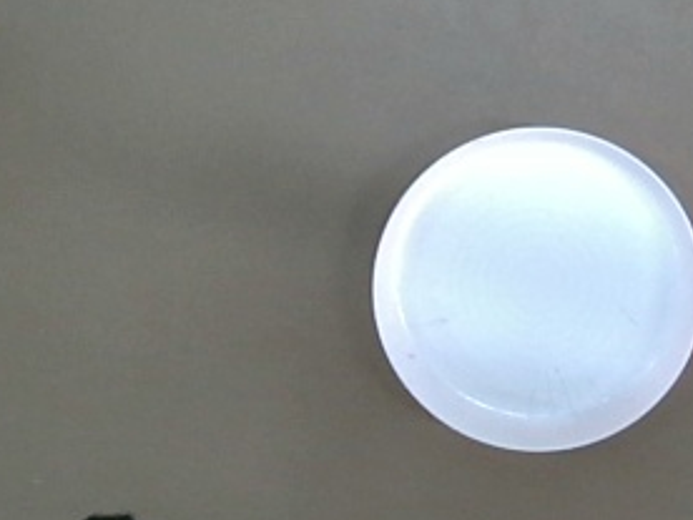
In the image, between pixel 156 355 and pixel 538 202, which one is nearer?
pixel 538 202

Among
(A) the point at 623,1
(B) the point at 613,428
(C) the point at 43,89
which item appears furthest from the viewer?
(C) the point at 43,89

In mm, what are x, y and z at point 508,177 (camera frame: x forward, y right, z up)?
(538, 91, 46)

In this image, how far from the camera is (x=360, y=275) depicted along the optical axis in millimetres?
572

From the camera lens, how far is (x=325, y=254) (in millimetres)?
573

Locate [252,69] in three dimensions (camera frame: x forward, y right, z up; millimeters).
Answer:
(560, -52, 109)

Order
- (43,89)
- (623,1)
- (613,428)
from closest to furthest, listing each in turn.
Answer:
(623,1) → (613,428) → (43,89)

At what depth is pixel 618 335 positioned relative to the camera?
546mm

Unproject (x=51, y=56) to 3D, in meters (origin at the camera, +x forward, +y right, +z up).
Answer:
(0.580, -0.167, 0.117)

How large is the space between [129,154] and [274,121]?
0.087 metres

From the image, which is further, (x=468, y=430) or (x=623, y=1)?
(x=468, y=430)

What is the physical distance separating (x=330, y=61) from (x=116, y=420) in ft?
0.823

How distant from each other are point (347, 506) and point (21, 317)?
8.81 inches

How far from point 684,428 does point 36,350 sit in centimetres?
38.6

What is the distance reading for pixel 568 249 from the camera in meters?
0.542

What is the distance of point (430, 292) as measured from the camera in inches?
22.06

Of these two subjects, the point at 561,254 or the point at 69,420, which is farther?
the point at 69,420

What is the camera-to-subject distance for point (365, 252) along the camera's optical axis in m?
0.568

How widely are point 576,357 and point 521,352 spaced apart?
32 mm

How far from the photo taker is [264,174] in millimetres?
570

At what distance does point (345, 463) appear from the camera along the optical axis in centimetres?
59.5

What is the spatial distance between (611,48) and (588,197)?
0.275ft

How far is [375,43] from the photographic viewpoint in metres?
0.544
